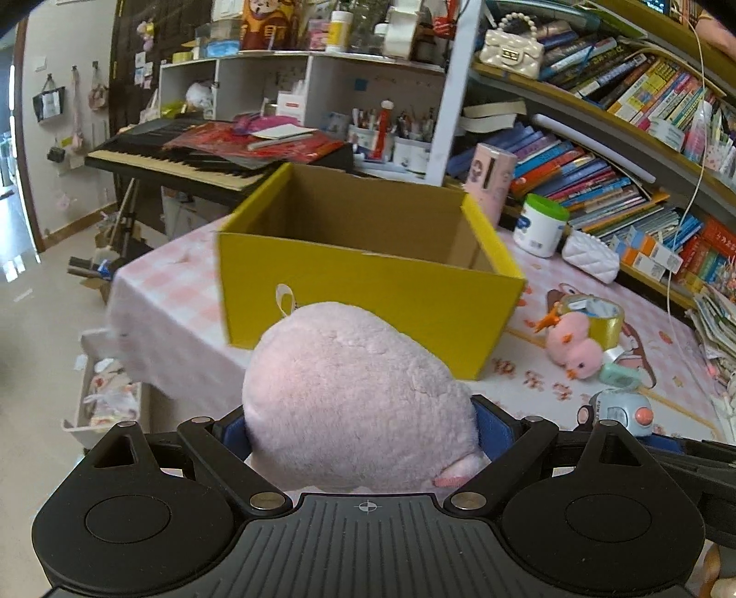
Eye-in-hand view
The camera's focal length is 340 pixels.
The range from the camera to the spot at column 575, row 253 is 58.3 cm.
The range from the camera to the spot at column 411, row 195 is 42.4 cm.
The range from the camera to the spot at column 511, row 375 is 34.0 cm.
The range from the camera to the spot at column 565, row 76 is 50.9 cm.
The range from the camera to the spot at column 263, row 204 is 31.7 cm.
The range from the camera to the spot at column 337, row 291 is 26.2 cm.
